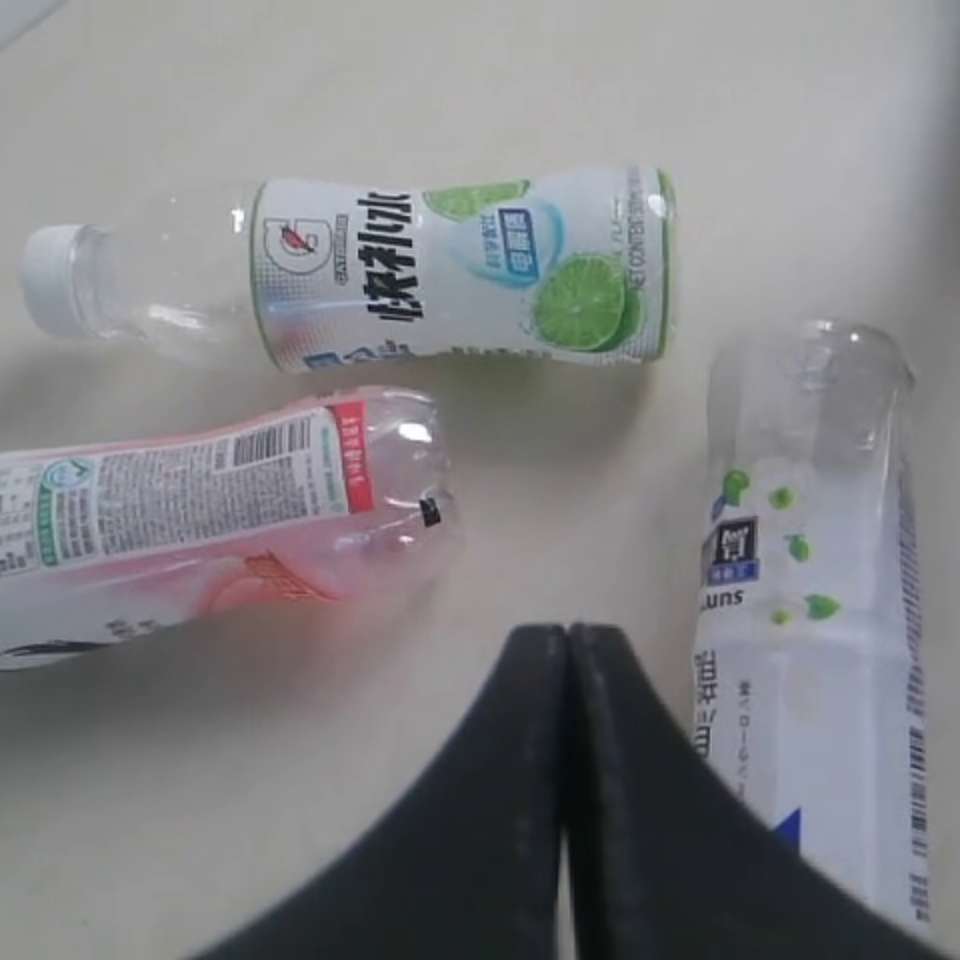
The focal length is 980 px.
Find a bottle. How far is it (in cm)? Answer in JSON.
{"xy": [71, 551], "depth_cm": 27.8}
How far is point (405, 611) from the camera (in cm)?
33.0
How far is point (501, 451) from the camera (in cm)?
35.7
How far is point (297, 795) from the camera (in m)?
0.305
